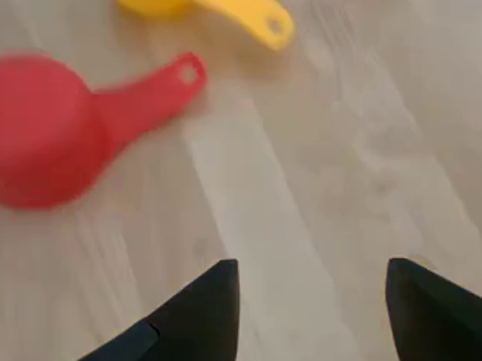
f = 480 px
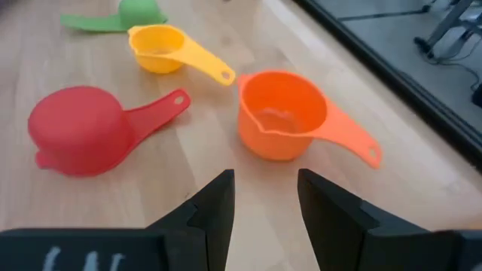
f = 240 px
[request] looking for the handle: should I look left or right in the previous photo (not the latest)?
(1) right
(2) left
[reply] (2) left
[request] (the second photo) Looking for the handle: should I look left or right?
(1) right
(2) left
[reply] (1) right
